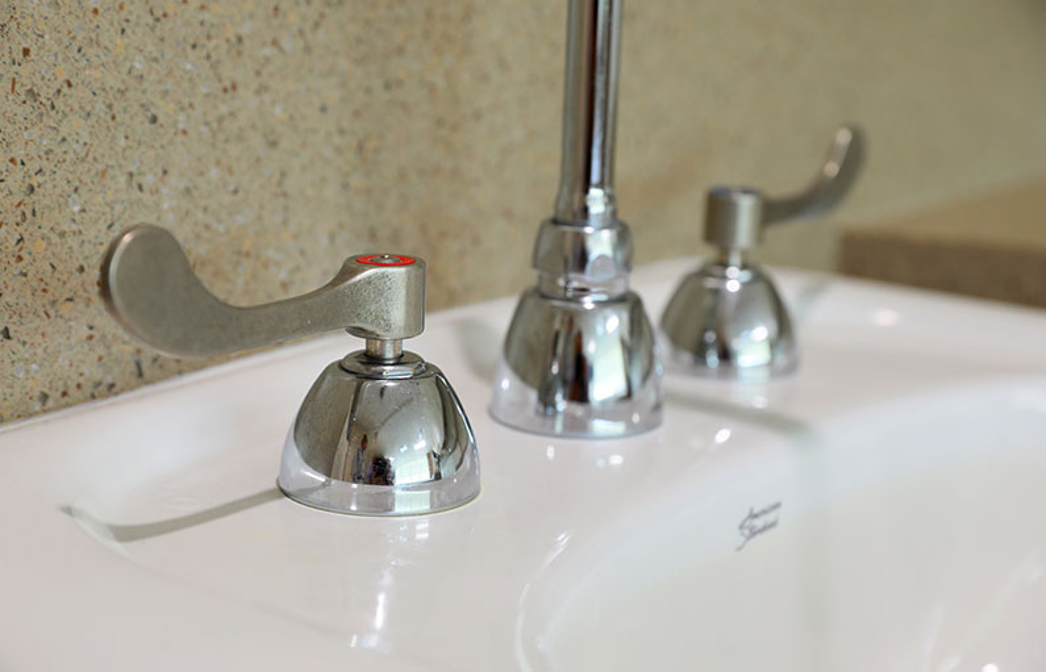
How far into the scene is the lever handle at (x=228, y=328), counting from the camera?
approximately 50 cm

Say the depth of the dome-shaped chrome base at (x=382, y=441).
approximately 56 cm

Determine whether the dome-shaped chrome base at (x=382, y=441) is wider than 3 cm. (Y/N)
Y

